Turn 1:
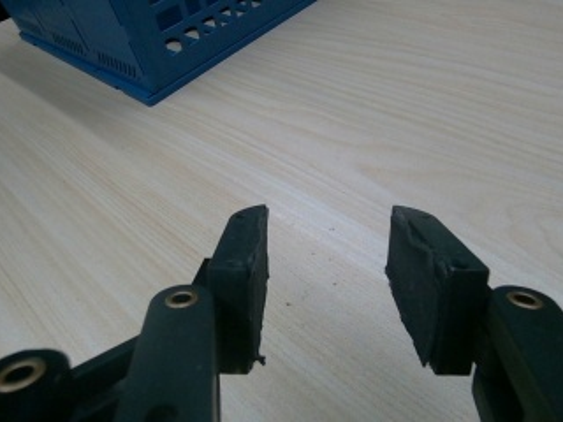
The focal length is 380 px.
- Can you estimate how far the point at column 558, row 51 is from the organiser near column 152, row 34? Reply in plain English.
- roughly 0.279 meters
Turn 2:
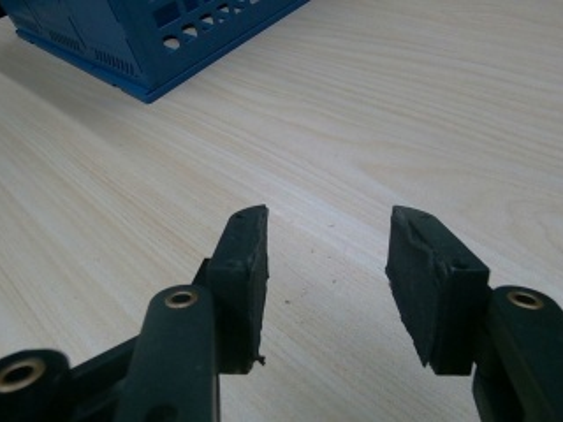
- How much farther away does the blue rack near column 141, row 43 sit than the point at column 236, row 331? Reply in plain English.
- by 0.186 meters
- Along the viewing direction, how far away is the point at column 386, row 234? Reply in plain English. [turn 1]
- Approximately 0.180 meters.
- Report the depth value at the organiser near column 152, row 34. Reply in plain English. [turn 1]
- Looks like 0.265 meters.
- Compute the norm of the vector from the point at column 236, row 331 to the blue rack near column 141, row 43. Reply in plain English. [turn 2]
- Looks like 0.248 meters.
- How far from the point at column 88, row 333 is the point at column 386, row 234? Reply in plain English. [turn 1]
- Close to 0.142 meters.
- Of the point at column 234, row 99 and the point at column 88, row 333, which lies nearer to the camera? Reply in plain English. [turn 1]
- Going with the point at column 88, row 333.
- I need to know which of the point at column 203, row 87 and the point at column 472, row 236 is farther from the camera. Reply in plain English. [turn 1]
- The point at column 203, row 87 is deeper.
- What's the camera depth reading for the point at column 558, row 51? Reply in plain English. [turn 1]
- Around 0.253 meters.
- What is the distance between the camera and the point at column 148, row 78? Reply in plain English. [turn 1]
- Approximately 0.277 meters.
